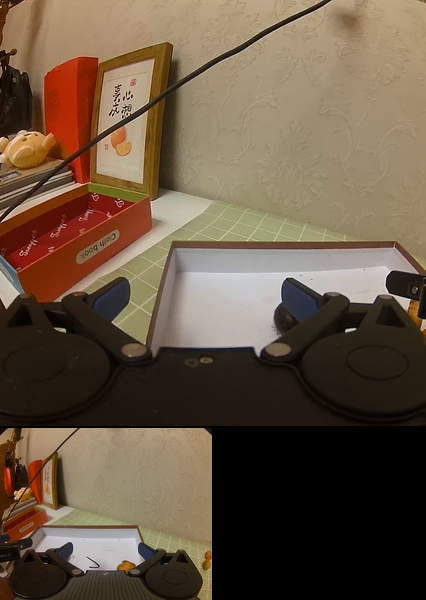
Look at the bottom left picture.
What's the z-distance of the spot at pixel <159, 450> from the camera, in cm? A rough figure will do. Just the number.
21
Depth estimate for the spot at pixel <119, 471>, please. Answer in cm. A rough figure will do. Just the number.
32
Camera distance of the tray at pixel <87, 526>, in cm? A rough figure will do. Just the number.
29
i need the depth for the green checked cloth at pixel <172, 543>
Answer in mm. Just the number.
248
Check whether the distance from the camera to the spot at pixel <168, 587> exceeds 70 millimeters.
No
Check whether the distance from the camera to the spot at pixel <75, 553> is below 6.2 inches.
No
